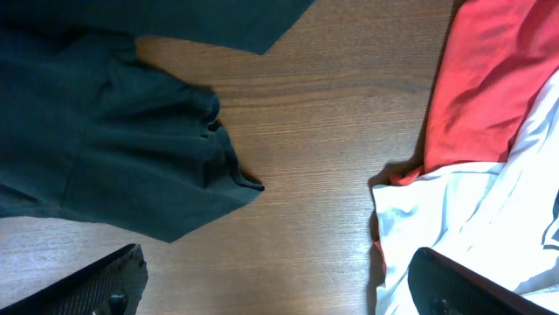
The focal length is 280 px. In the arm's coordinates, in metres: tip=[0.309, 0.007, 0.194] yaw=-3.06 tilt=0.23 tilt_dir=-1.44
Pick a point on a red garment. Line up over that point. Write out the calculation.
Red garment: pixel (501, 52)
Where the gripper would land: (280, 151)
Gap right in the picture ≈ 0.202 m
Gap up in the picture ≈ 0.096 m
Picture right, in the arm's axes = (cos(yaw), sin(yaw)) = (cos(-3.06), sin(-3.06)) = (-0.997, -0.082)
Picture up, in the arm's axes = (-sin(yaw), cos(yaw)) = (0.082, -0.997)
Move = gap right × picture right + gap up × picture up = 0.202 × (-0.997, -0.082) + 0.096 × (0.082, -0.997) = (-0.194, -0.112) m
Goal = tip + move = (0.309, 0.007) + (-0.194, -0.112) = (0.115, -0.105) m
Length of the move = √((-0.194)² + (-0.112)²) = 0.224 m
Lined up already (within 0.02 m)? 0.224 ≥ 0.02, so no
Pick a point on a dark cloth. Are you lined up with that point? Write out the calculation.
Dark cloth: pixel (119, 157)
Where the gripper would land: (280, 151)
Gap right in the picture ≈ -0.173 m
Gap up in the picture ≈ -0.008 m
Picture right, in the arm's axes = (cos(yaw), sin(yaw)) = (cos(-3.06), sin(-3.06)) = (-0.997, -0.082)
Picture up, in the arm's axes = (-sin(yaw), cos(yaw)) = (0.082, -0.997)
Move = gap right × picture right + gap up × picture up = -0.173 × (-0.997, -0.082) + (-0.008) × (0.082, -0.997) = (0.172, 0.022) m
Goal = tip + move = (0.309, 0.007) + (0.172, 0.022) = (0.481, 0.029) m
Length of the move = √(0.172² + 0.022²) = 0.173 m
Lined up (within 0.02 m)? 0.173 ≥ 0.02, so no
